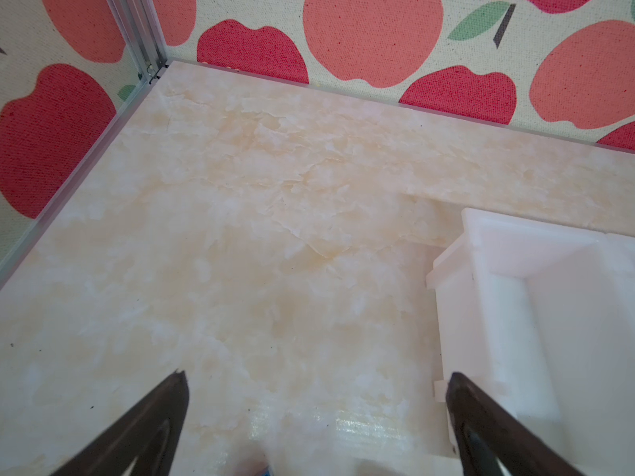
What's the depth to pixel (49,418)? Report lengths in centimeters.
approx. 19 cm
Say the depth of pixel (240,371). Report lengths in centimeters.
approx. 22 cm
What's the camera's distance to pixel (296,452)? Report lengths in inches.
approx. 8 in
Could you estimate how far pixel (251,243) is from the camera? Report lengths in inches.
approx. 11 in
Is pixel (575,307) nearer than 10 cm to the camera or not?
no
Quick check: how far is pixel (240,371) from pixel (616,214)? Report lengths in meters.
approx. 0.48 m
